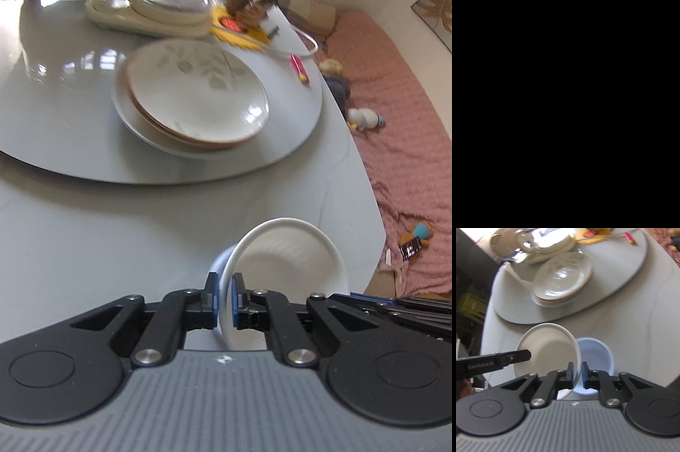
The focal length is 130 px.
the spot at pixel (568, 347) distance to camera	6 in.
the pale blue bowl at pixel (596, 355) vs the spot at pixel (587, 233) nearer camera	The pale blue bowl at pixel (596, 355).
the spot at pixel (613, 337) camera distance	12 in.
depth at the plain white bowl at pixel (546, 352)	7 in.
distance from the pale blue bowl at pixel (596, 355) to the spot at pixel (536, 262)	17 in.
farther target (the turntable at pixel (617, 270), the spot at pixel (560, 348))	The turntable at pixel (617, 270).
the turntable at pixel (617, 270) distance from the spot at pixel (576, 302)	6 in.
depth at the spot at pixel (521, 300)	17 in.
